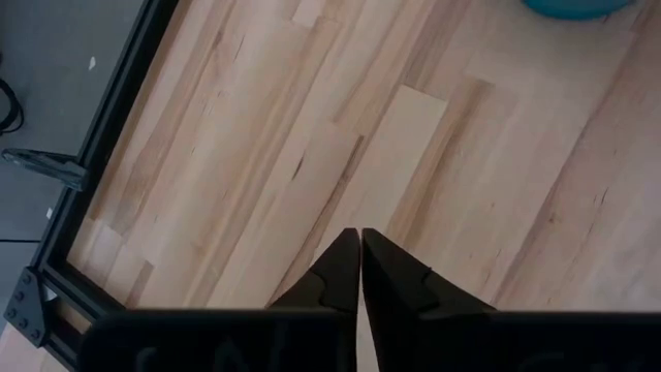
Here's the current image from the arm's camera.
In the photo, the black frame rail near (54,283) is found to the left of the gripper.
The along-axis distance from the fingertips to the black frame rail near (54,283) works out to 0.195 m.
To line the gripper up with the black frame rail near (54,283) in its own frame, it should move 0.304 m to the left and 0.156 m down.
